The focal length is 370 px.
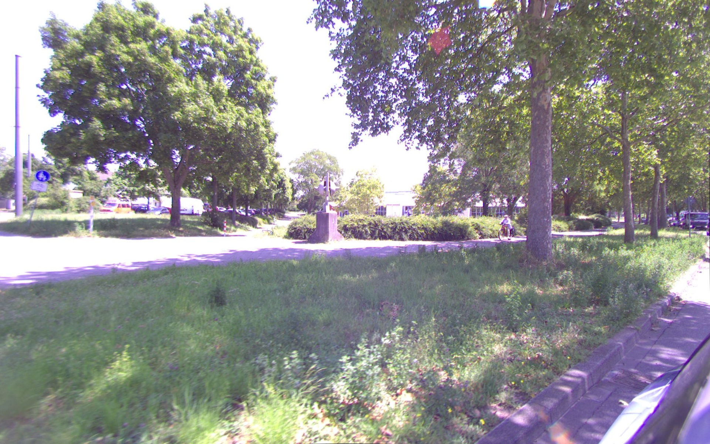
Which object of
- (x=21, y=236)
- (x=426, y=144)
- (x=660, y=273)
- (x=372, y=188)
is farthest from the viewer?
(x=372, y=188)

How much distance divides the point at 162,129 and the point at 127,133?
4.98 feet

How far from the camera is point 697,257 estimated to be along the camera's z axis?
468 inches

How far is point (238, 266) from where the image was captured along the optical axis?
32.4 ft

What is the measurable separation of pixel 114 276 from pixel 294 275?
3.79m

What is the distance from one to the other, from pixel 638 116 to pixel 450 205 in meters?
17.4

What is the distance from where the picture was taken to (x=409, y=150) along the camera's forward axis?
48.3ft

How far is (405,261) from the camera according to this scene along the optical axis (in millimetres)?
10274

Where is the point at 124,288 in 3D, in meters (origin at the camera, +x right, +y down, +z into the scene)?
(-4.38, 1.31, 7.12)

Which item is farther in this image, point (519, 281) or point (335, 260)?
point (335, 260)

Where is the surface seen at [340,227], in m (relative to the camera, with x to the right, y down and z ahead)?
(-0.53, 0.51, 19.34)

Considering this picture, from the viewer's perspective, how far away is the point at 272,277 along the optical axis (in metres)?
8.25

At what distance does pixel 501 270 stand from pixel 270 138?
1725 cm

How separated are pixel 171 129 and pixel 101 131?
111 inches

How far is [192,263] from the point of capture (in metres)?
10.9

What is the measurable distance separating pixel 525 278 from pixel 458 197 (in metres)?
24.7

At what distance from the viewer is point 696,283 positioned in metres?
8.62

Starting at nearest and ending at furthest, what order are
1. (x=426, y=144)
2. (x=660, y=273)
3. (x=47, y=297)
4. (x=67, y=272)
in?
(x=47, y=297), (x=660, y=273), (x=67, y=272), (x=426, y=144)

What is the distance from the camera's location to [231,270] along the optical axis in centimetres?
874

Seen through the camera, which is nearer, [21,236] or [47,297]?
[47,297]

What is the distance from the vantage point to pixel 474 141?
17.8 m

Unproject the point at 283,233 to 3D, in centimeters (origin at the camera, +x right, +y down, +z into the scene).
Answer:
(-372, 85, 2040)
